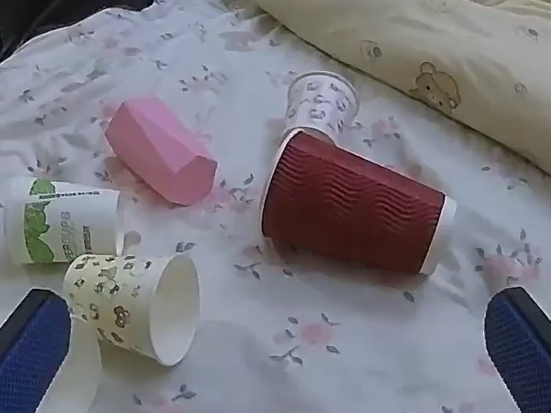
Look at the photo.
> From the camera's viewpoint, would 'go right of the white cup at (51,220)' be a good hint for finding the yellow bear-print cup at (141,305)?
yes
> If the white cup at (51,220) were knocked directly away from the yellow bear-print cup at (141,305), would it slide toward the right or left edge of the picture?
left
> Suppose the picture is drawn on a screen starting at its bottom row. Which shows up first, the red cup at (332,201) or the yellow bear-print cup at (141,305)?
the yellow bear-print cup
